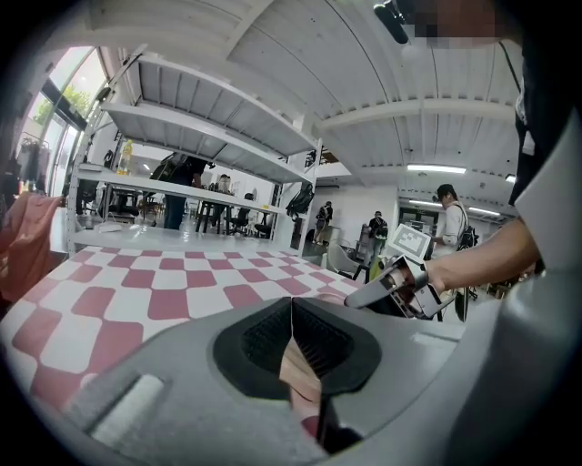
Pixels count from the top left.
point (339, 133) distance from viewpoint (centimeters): 253.3
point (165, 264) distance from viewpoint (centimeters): 28.7
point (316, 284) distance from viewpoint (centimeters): 38.6
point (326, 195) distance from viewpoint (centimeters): 561.9
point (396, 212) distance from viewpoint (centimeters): 442.1
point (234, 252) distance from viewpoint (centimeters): 54.0
